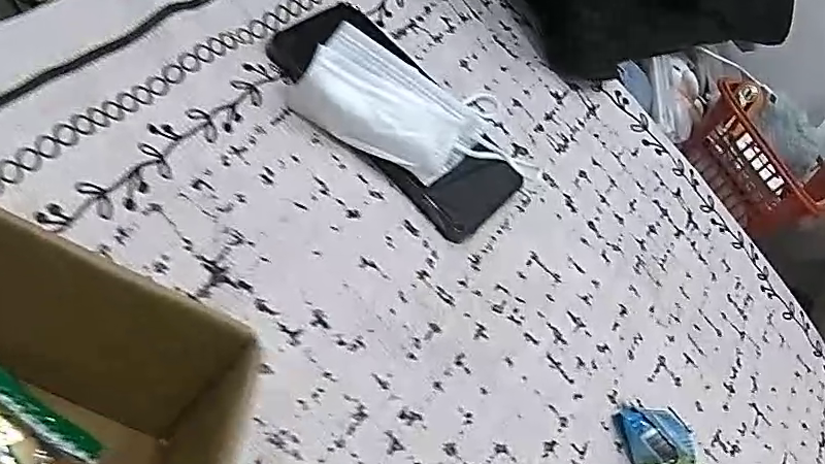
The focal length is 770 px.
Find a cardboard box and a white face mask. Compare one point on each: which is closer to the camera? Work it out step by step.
Cardboard box: at (127, 355), depth ≈ 23.7 cm
White face mask: at (362, 94), depth ≈ 37.5 cm
Depths: 23.7 < 37.5
Closer to the camera: cardboard box
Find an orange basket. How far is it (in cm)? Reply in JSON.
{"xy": [728, 150], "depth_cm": 57.1}
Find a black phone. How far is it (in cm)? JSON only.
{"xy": [476, 187], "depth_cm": 42.5}
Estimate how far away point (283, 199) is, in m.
0.37
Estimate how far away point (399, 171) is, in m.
0.41
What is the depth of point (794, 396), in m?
0.51
